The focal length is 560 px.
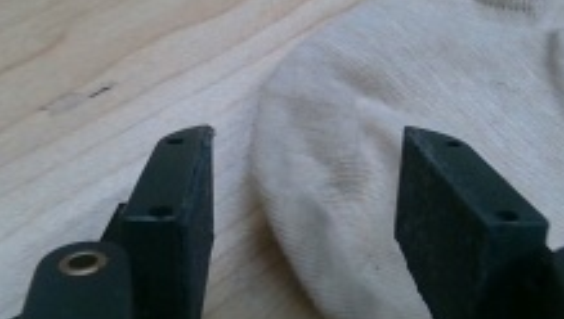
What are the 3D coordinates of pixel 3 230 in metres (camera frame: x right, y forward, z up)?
(-0.060, 0.117, -0.015)

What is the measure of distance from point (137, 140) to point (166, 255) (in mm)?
66

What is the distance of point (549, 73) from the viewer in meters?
0.167

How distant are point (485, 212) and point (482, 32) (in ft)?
0.356

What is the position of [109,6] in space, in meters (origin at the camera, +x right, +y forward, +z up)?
(-0.049, 0.153, 0.043)

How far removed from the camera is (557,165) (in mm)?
151

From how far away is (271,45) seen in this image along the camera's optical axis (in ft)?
0.513

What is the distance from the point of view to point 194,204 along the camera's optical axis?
8.1cm

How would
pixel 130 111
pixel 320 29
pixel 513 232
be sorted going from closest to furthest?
pixel 513 232
pixel 130 111
pixel 320 29

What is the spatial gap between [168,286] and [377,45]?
10.0cm

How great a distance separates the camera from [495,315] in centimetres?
7.5

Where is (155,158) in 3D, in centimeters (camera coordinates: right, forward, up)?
(-2.0, 8.8, 0.0)

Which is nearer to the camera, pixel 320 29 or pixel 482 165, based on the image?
pixel 482 165

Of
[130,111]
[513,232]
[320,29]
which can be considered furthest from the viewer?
[320,29]

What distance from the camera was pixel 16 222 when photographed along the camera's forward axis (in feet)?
0.388

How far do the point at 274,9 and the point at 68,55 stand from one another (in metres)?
0.060

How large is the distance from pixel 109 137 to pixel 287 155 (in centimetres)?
4.3

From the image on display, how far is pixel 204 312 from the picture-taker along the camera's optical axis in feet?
0.381

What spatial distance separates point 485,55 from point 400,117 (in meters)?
0.043

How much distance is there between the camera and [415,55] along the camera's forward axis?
0.156m

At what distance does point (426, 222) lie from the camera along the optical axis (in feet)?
0.294

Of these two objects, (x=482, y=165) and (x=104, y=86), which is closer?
(x=482, y=165)

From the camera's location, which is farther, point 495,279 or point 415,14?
point 415,14
